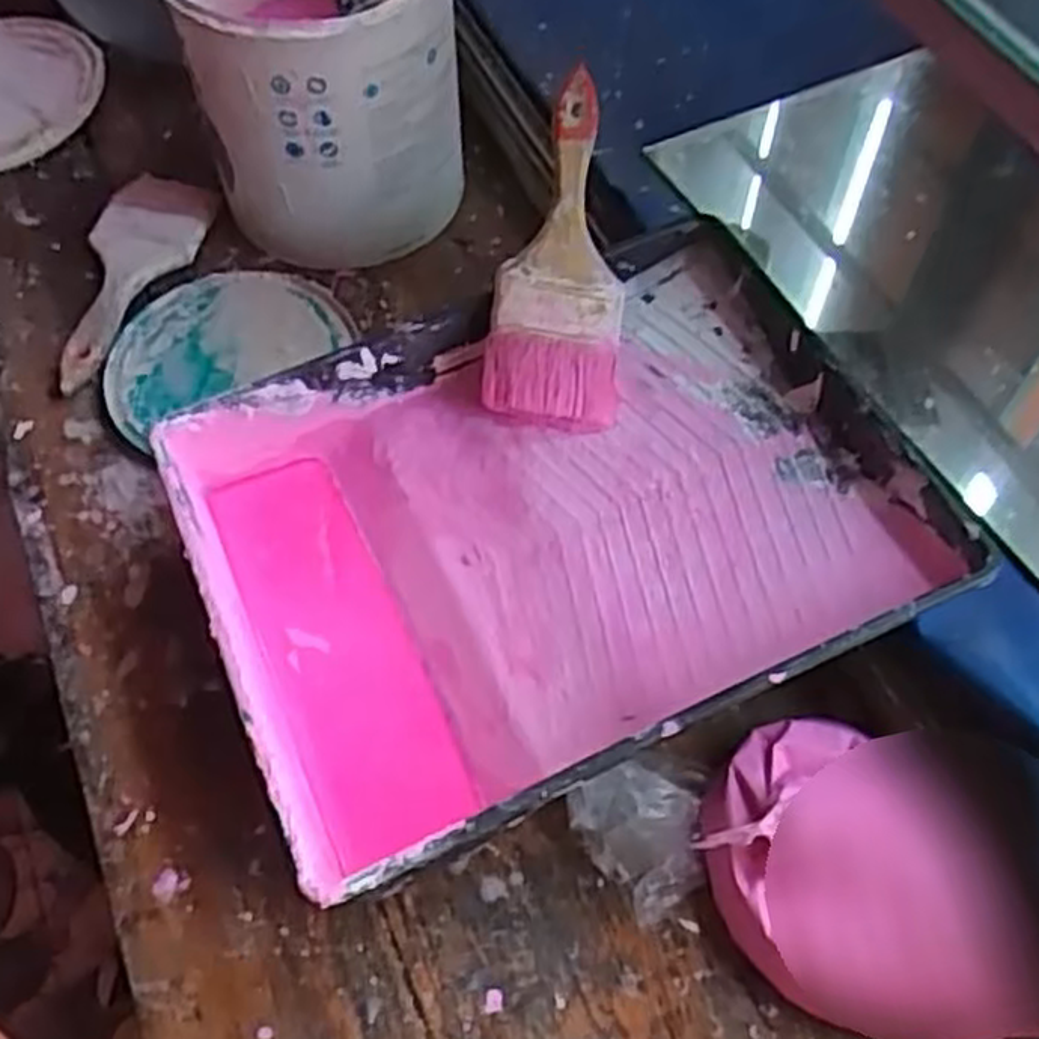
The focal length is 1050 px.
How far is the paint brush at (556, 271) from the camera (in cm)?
59.8
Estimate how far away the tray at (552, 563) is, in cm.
56.6
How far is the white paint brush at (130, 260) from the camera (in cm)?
71.8
